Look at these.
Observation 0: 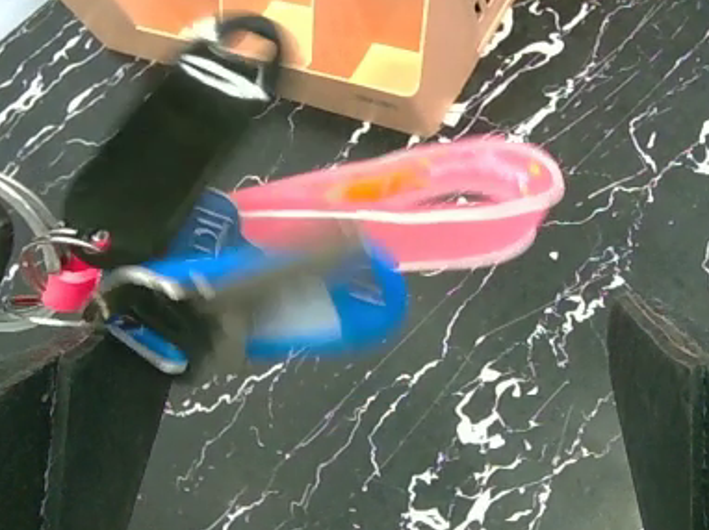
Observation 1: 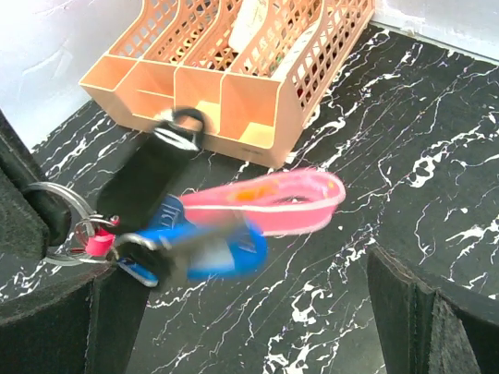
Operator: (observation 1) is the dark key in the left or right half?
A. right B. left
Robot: B. left
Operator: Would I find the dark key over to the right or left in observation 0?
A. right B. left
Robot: B. left
